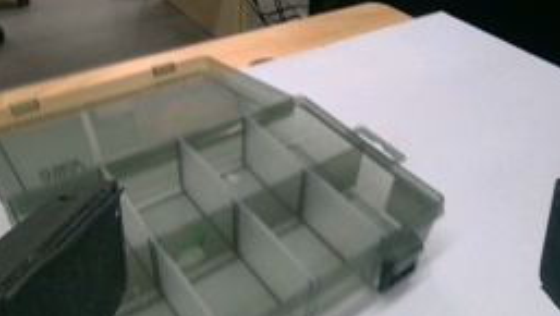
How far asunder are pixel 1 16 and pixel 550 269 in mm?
2217

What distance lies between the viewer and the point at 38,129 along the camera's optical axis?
13.40 inches

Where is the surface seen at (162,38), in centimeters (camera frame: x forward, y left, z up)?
(185.3, 45.7, 46.5)

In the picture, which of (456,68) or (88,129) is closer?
(88,129)

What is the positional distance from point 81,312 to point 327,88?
1.224ft

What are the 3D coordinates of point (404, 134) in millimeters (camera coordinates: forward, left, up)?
(385, -101, 19)

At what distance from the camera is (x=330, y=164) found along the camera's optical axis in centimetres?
28.5

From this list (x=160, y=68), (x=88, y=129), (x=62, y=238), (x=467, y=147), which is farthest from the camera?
(x=160, y=68)

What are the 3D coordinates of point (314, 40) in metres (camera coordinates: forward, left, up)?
(0.540, -0.039, 0.133)

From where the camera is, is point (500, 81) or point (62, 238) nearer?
point (62, 238)

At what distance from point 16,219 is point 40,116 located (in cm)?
14.3

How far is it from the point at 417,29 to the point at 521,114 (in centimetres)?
17.0

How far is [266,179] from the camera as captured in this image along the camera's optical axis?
31.3cm

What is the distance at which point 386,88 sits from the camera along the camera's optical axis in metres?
0.44

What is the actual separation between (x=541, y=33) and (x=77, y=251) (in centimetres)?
109.7

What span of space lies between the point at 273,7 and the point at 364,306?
1766 mm

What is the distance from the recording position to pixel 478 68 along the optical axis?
0.48 metres

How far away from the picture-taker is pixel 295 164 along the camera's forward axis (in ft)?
0.92

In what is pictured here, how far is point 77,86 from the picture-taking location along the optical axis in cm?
43.4

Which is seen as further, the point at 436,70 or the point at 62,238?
the point at 436,70

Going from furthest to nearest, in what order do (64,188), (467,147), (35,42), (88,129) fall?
(35,42) > (467,147) > (88,129) > (64,188)

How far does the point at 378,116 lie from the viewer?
1.312 feet

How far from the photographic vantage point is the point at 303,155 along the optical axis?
0.34 metres
